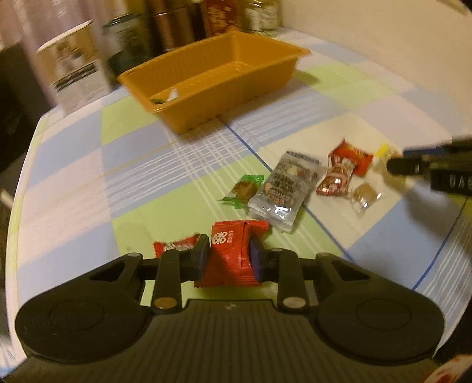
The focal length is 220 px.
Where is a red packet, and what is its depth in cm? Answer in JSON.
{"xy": [228, 267], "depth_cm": 14.0}
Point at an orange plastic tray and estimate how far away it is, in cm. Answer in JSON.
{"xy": [209, 64], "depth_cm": 40.9}
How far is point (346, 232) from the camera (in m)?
0.179
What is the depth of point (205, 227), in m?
0.201
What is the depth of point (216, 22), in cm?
46.4
